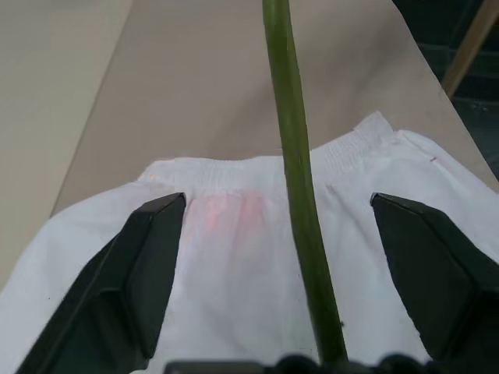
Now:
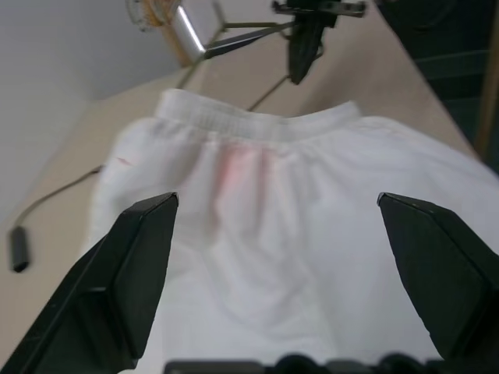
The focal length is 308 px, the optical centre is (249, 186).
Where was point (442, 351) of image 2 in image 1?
on the gripper
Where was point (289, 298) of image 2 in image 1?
out of view
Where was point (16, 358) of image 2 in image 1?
on the gripper
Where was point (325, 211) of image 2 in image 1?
hidden
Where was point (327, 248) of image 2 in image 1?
hidden
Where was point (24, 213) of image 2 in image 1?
out of view
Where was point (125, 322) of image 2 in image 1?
on the gripper
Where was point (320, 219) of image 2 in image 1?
hidden
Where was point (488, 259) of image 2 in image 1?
on the gripper
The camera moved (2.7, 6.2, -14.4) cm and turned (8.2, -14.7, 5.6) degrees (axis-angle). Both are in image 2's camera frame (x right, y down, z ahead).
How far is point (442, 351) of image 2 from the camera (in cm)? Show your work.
In image 1: it moves with the camera, so can't triangulate
Depth ~ 7.3 cm
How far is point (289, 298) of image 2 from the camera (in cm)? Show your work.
In image 1: out of view, so can't triangulate
Depth ~ 27.3 cm
